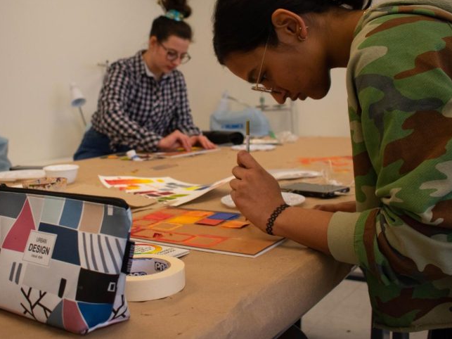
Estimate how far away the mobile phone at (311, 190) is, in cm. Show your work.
Opposite edges: (280, 188), (348, 192)
Actual size across the view: about 17.4 cm
Size in the image = sqrt((348 - 280)^2 + (192 - 188)^2) = 68 px
Focal length: about 490 px
Distance from the camera = focal length * actual size / size in the image = 490 * 17.4 / 68 = 125.4 cm
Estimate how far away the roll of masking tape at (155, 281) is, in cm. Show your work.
Opposite edges: (126, 278), (185, 278)
Actual size across the view: about 7.9 cm
Size in the image = 185 - 126 = 59 px
Distance from the camera = focal length * actual size / size in the image = 490 * 7.9 / 59 = 65.6 cm
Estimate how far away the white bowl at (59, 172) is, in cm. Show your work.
Opposite edges: (43, 168), (77, 174)
Actual size across the view: about 11.0 cm
Size in the image = sqrt((77 - 43)^2 + (174 - 168)^2) = 35 px
Distance from the camera = focal length * actual size / size in the image = 490 * 11.0 / 35 = 154.0 cm
